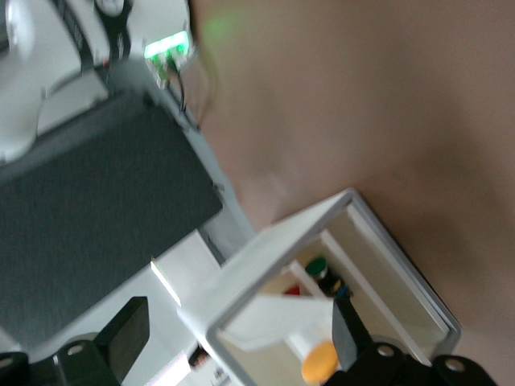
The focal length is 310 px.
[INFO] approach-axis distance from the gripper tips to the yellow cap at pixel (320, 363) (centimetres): 9.2
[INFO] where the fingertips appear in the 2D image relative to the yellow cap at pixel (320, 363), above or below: above
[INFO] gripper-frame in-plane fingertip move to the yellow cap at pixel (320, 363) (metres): right: 0.062, then down: 0.088
